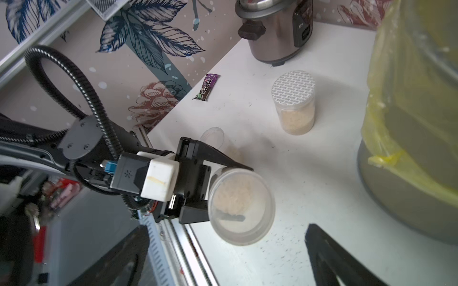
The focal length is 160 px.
How wide should I open the fingers to get around the lid at 241,205? About 0.054 m.
Need depth of the lid at 241,205 from the camera. About 0.130 m.
